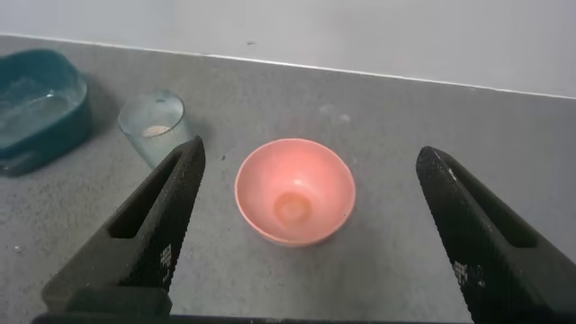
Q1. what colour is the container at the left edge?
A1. It's teal.

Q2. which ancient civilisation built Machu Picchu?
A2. The Inca

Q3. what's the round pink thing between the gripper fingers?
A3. It looks like an empty bowl.

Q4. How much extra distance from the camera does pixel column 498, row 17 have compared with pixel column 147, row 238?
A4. 16.1 inches

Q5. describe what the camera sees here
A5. A gripper's two dark fingers reach over a grey surface holding a round bowl, a clear glass and part of a teal container, with a pale wall or surface behind.

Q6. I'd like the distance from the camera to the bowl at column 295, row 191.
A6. 17.0 inches

